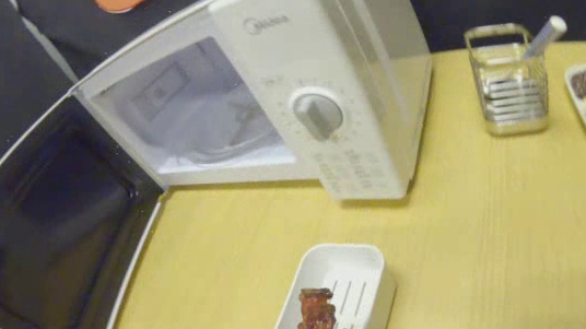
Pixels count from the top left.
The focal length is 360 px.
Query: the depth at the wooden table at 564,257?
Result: That's 206 mm.
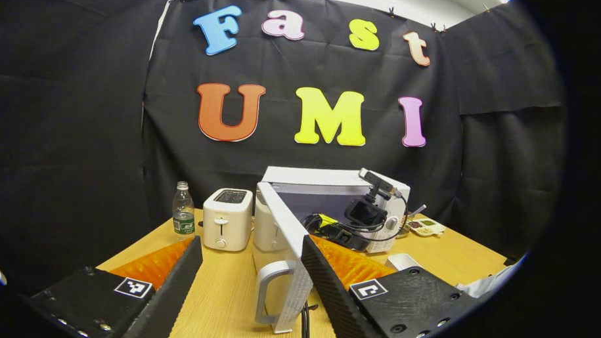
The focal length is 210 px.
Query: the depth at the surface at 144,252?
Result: That's 392 mm.
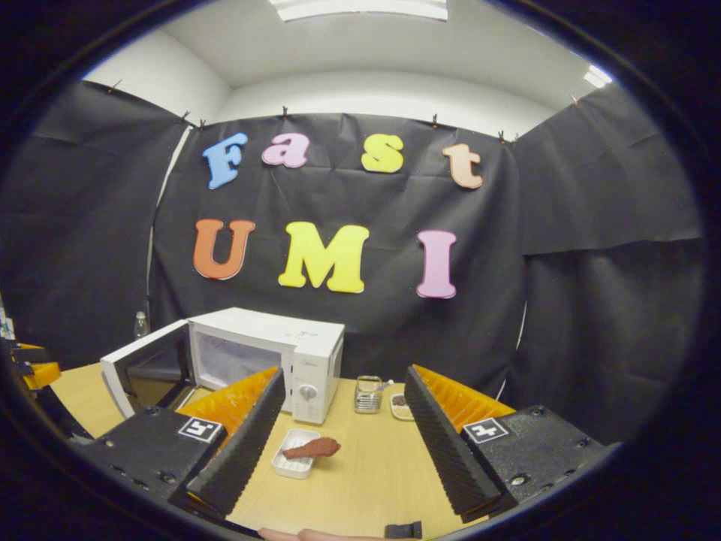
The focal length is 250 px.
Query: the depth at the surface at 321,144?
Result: That's 1021 mm.
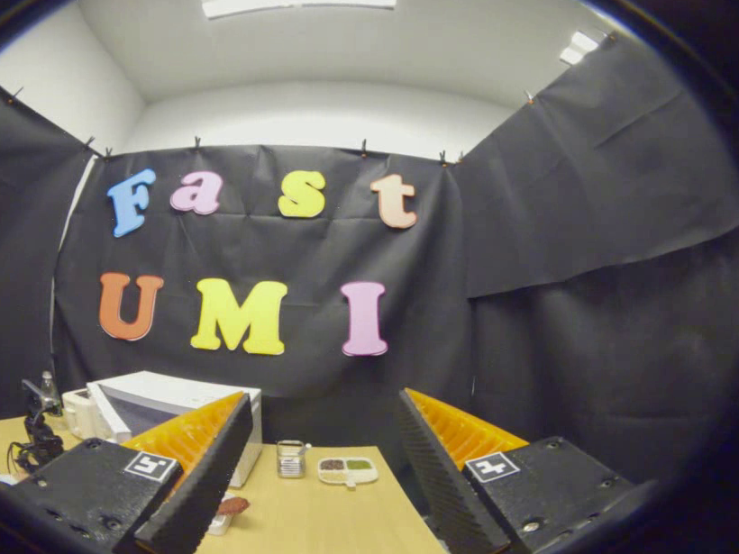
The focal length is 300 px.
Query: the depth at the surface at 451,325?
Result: That's 1091 mm.
